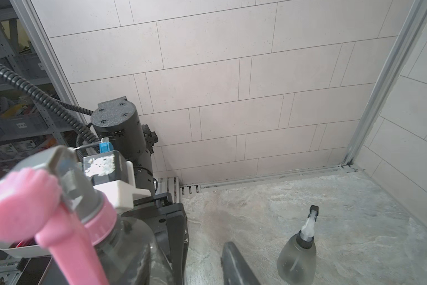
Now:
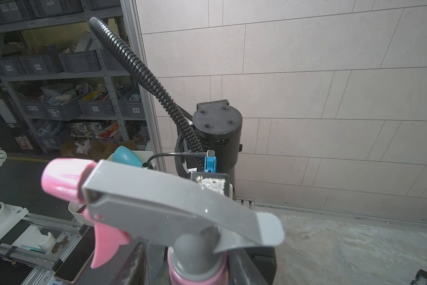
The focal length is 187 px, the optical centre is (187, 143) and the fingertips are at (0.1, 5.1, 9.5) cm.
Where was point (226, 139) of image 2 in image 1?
[122, 129]
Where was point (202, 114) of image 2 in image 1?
[101, 112]
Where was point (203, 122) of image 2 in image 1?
[100, 119]
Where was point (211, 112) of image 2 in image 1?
[109, 109]
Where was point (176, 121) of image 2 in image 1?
[67, 121]
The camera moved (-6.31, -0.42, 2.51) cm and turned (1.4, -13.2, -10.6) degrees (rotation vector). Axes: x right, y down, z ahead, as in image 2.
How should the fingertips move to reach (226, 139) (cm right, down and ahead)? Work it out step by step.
In image 1: (122, 129)
Lens distortion: small
Corrected for the turn = (122, 129) rotated by (-1.4, 13.2, 10.6) degrees = (170, 127)
Shift in x = 170 - 226 = -56 px
Pixels from centre = 170 - 187 = -17 px
Depth = (focal length * move right - pixels from centre * move ahead) / shift = (187 * (-6.31) - (-17) * 2.51) / (-56) = (-1179.97 - (-42.67)) / (-56) = -1137.3 / (-56) = 20.3 cm
Right of the camera = (x - centre x) * depth / focal length = (226 - 187) * 20.3 / 187 = 4.2 cm
Down from the camera = (y - centre y) * depth / focal length = (139 - 143) * 20.3 / 187 = -0.4 cm
From the fingertips = (right, down, depth) - fingertips = (4.2, -0.4, 20.3) - (0.1, 5.1, 9.5) = (4.1, -5.5, 10.8) cm
If I closed now, would that point be between the fingertips? no
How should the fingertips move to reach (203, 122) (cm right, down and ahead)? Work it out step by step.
In image 1: (100, 119)
Lens distortion: small
Corrected for the turn = (100, 119) rotated by (-1.4, 13.2, 10.6) degrees = (153, 115)
Shift in x = 153 - 203 = -50 px
Pixels from centre = 153 - 187 = -34 px
Depth = (focal length * move right - pixels from centre * move ahead) / shift = (187 * (-6.31) - (-34) * 2.51) / (-50) = (-1179.97 - (-85.34)) / (-50) = -1094.63 / (-50) = 21.9 cm
Right of the camera ~ 1.9 cm
Down from the camera ~ -2.2 cm
From the fingertips = (right, down, depth) - fingertips = (1.9, -2.2, 21.9) - (0.1, 5.1, 9.5) = (1.8, -7.3, 12.4) cm
If I closed now, would that point be between the fingertips? no
